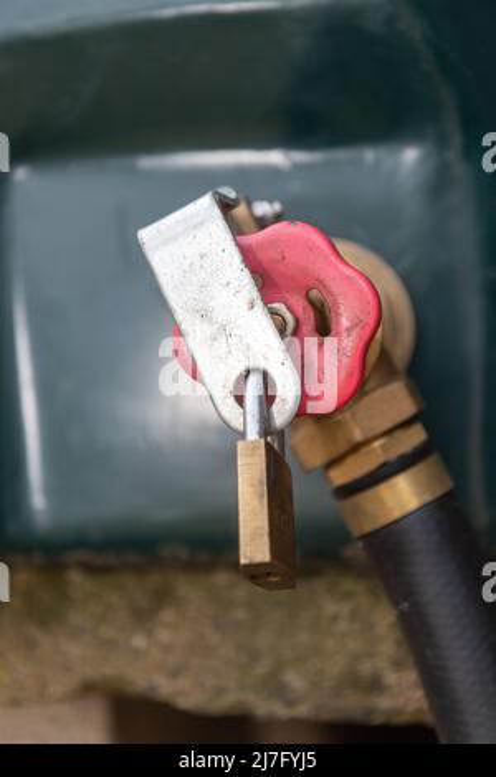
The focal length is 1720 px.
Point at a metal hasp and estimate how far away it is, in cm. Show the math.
Pixel: (219, 306)
Edge pixels: (177, 210), (273, 430)
Size in pixels = √((273 − 177)² + (430 − 210)²) = 240 px
Actual size ≈ 7.5 cm
Depth = focal length × actual size ÷ size in pixels = 1720 × 7.5 ÷ 240 = 53.8 cm
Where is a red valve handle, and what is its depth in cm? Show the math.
Pixel: (303, 293)
Edge pixels: (276, 224), (349, 399)
Size in pixels = √((349 − 276)² + (399 − 224)²) = 190 px
Actual size ≈ 6.0 cm
Depth = focal length × actual size ÷ size in pixels = 1720 × 6.0 ÷ 190 = 54.3 cm
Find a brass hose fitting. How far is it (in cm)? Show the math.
Pixel: (377, 424)
Edge pixels: (374, 529), (384, 262)
Size in pixels = √((384 − 374)² + (529 − 262)²) = 267 px
Actual size ≈ 9.9 cm
Depth = focal length × actual size ÷ size in pixels = 1720 × 9.9 ÷ 267 = 63.8 cm
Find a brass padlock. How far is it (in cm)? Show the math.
Pixel: (263, 498)
Edge pixels: (253, 371), (271, 587)
Size in pixels = √((271 − 253)² + (587 − 371)²) = 217 px
Actual size ≈ 6.5 cm
Depth = focal length × actual size ÷ size in pixels = 1720 × 6.5 ÷ 217 = 51.5 cm
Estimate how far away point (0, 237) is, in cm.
75.8
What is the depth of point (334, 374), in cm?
54.9
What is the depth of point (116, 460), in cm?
73.2
